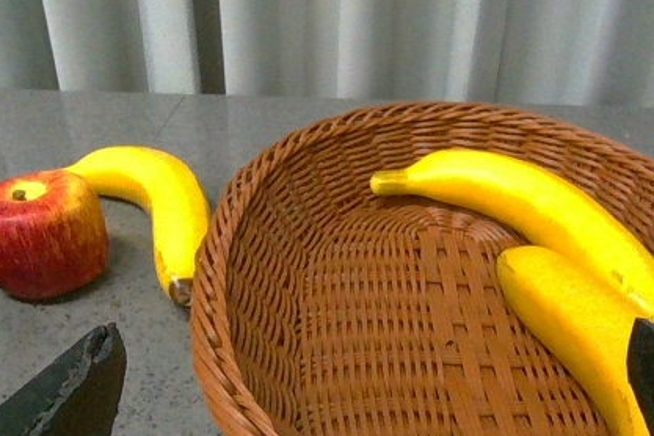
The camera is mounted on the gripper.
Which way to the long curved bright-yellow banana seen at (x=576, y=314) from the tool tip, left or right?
right
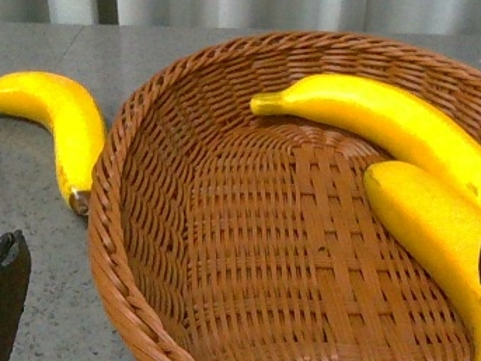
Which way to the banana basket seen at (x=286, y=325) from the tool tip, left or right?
right
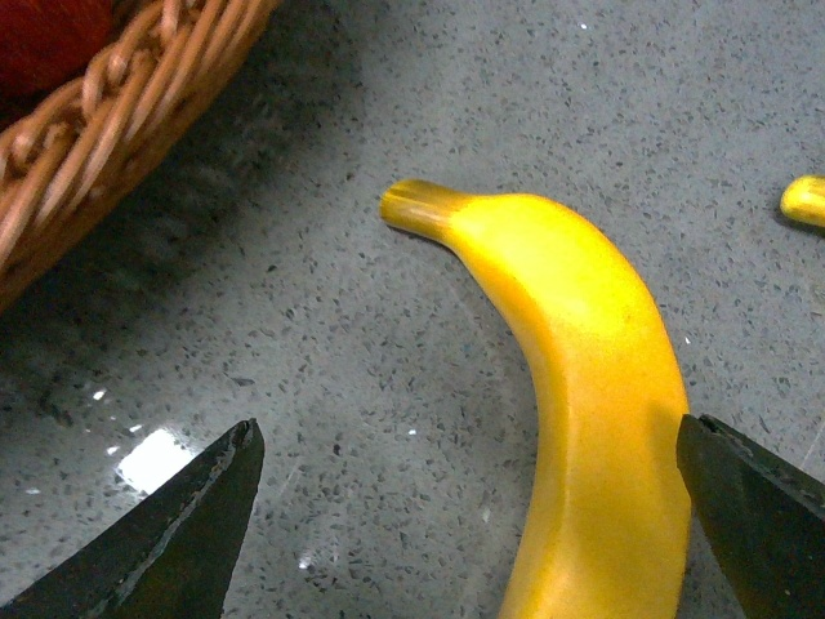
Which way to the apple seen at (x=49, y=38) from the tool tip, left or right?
left
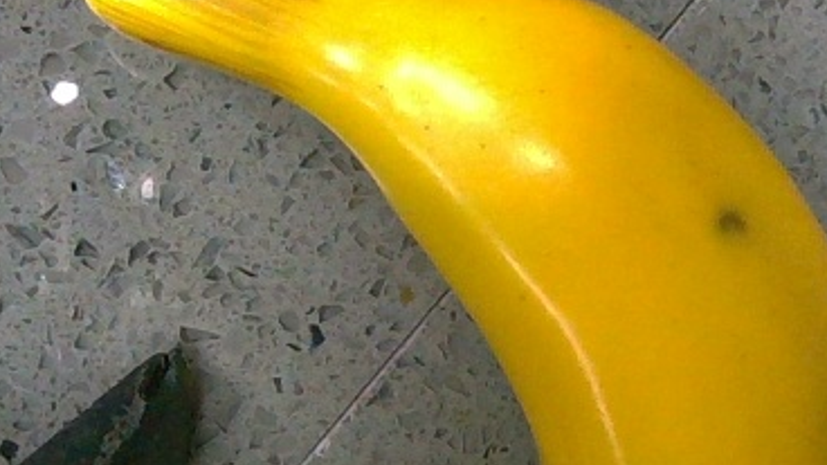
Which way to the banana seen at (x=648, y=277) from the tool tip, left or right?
right
